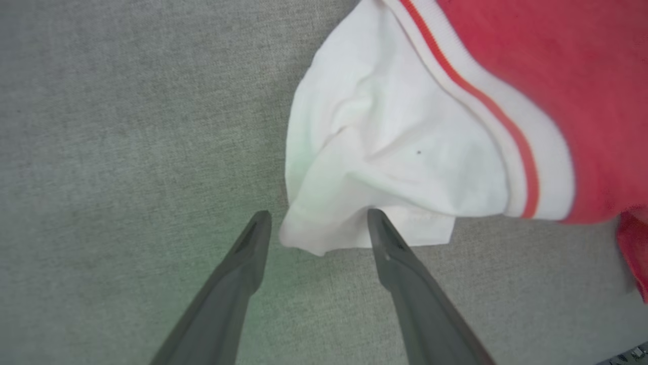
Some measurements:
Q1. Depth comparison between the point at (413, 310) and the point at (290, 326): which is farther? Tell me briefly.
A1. The point at (290, 326), it's more distant.

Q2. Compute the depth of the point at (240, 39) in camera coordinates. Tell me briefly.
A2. Somewhere near 11.4 cm.

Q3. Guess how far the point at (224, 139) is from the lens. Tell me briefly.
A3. Looks like 11.5 cm.

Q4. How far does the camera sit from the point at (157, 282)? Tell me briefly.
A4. 11.5 cm, roughly.

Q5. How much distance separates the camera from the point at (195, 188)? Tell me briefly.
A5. Its depth is about 11.4 cm.

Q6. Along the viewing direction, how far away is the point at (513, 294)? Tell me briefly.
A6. That's 13.3 cm.

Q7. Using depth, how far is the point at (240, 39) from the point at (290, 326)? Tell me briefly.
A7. Straight line: 14.2 cm.

